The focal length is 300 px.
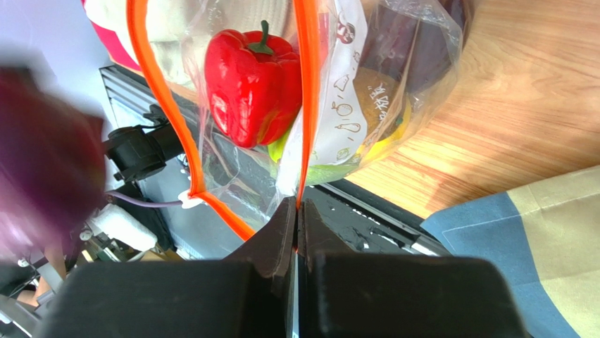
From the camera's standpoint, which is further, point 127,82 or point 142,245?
point 142,245

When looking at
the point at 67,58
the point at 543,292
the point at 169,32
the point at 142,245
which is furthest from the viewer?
the point at 142,245

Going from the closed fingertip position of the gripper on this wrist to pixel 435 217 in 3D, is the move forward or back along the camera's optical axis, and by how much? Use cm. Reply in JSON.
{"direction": "forward", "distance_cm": 13.9}

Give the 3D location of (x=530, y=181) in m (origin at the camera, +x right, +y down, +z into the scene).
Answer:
(0.205, 0.013, 0.262)

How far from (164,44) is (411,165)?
31.5cm

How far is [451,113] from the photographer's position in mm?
276

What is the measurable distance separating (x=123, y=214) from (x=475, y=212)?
93.0 cm

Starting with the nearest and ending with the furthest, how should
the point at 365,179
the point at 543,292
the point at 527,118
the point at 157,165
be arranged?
the point at 543,292, the point at 527,118, the point at 365,179, the point at 157,165

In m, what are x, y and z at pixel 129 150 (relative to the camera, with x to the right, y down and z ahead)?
(-0.271, -0.027, 0.489)

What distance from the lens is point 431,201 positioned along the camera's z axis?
333mm

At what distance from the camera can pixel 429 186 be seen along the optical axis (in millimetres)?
326

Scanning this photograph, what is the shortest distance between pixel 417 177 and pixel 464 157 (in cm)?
5.4

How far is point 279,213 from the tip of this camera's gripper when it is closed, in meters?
0.029

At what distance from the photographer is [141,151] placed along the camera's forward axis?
0.502m

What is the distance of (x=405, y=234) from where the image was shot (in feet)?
1.247

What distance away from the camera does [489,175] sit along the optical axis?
282 mm

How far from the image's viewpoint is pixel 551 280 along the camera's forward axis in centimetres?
19.6

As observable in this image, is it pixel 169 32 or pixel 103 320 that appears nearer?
pixel 103 320

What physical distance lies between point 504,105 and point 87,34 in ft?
2.517

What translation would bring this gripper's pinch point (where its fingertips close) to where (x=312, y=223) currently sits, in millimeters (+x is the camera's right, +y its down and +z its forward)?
(6, 2, -43)

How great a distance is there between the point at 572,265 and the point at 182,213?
0.789m

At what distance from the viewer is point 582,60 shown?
0.682 feet

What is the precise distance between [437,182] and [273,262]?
288 mm

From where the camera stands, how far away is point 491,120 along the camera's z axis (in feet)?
0.851

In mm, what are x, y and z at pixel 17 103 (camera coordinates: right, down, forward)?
(-128, -29, 138)

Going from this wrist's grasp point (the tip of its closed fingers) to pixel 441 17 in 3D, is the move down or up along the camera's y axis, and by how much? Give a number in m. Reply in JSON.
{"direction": "up", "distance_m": 0.112}

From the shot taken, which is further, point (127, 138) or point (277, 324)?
point (127, 138)
